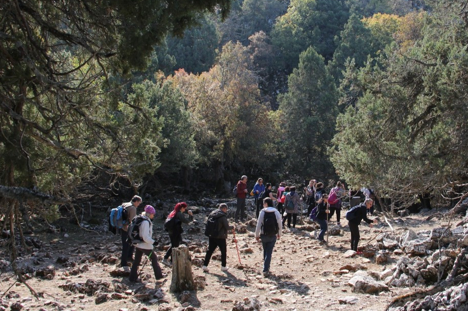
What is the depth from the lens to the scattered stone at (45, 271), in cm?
958.6
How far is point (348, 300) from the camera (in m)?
8.383
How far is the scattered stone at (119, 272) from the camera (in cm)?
970.3
